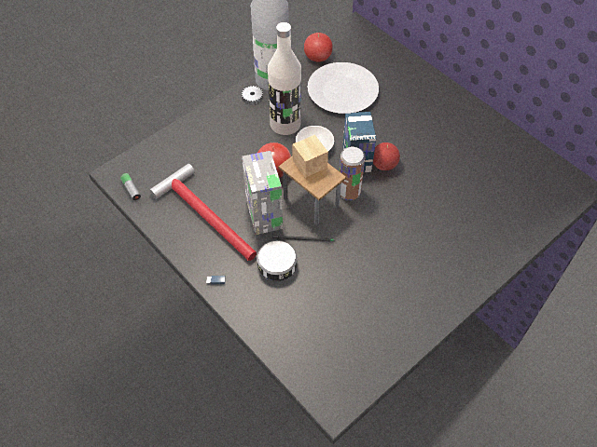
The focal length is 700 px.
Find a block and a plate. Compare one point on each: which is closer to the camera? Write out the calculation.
Block: pixel (310, 155), depth ≈ 146.4 cm
Plate: pixel (342, 88), depth ≈ 180.2 cm
Depths: 146.4 < 180.2
Closer to the camera: block
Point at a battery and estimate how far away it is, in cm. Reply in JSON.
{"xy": [130, 186], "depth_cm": 160.1}
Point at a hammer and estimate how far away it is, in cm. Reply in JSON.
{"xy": [201, 209], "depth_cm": 156.2}
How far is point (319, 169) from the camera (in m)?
1.506
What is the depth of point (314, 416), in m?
1.324
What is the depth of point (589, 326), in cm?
239.6
